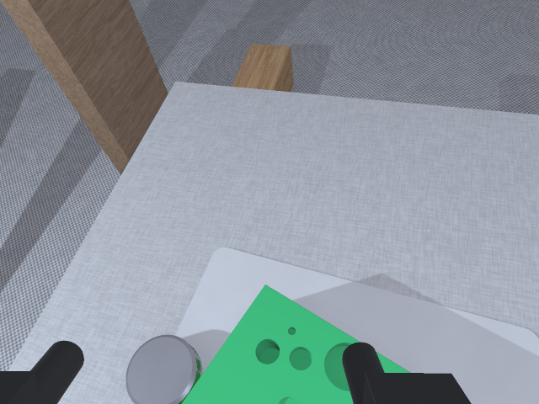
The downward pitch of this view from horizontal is 55°.
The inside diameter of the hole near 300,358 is 24 millimeters.
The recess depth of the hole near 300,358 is 11 millimeters.
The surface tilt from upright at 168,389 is 90°.
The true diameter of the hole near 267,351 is 26 millimeters.
